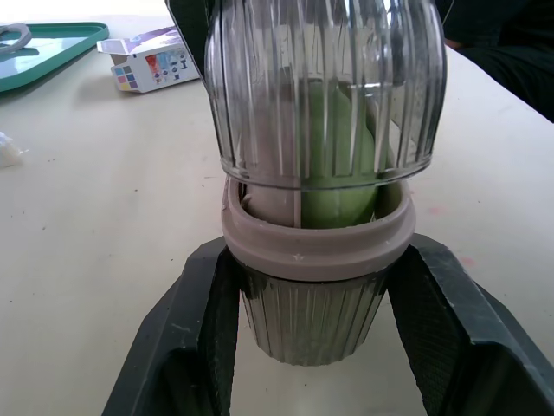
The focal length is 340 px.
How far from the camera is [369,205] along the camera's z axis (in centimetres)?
6.9

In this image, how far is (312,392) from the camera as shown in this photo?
10.7 centimetres

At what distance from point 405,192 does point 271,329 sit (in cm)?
5.1

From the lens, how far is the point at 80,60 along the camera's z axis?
384 millimetres

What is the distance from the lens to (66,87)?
0.328 metres

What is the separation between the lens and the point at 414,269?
0.243ft

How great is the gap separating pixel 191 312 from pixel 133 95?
0.988 feet

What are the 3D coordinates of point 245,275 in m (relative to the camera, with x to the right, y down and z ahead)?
(-0.008, 0.015, 0.078)

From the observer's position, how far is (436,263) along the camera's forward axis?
2.70 inches

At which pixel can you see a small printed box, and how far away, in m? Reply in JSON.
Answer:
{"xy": [151, 65], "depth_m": 0.301}

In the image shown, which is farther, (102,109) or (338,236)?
(102,109)

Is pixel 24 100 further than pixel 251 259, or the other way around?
pixel 24 100

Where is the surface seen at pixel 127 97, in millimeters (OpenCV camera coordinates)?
(-140, -102, 306)

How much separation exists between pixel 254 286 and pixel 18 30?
0.504m

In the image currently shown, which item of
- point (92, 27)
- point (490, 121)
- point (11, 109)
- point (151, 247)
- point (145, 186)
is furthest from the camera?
point (92, 27)

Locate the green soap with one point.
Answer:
(339, 147)

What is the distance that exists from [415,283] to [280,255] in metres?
0.031

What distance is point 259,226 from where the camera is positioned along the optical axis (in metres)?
0.066

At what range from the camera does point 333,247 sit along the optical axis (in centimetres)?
6.4
